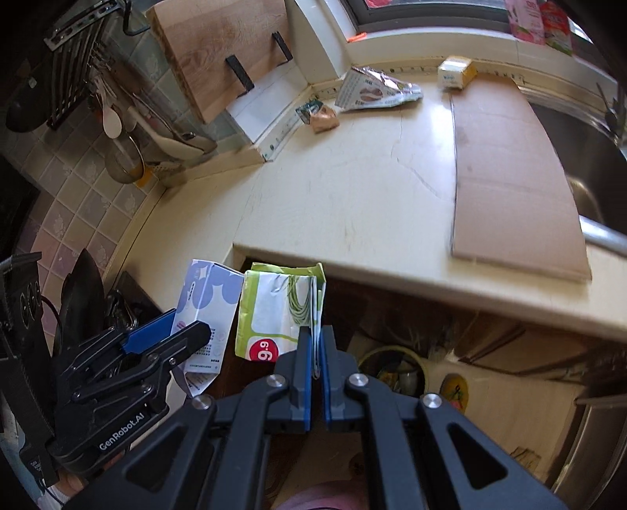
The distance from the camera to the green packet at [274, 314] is 5.3 inches.
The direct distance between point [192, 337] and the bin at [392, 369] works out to 33.0 inches.
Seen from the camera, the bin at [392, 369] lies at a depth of 32.1 inches.
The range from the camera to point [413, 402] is 2.7 inches.
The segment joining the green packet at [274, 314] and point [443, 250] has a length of 6.8 inches.
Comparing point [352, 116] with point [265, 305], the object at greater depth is point [352, 116].
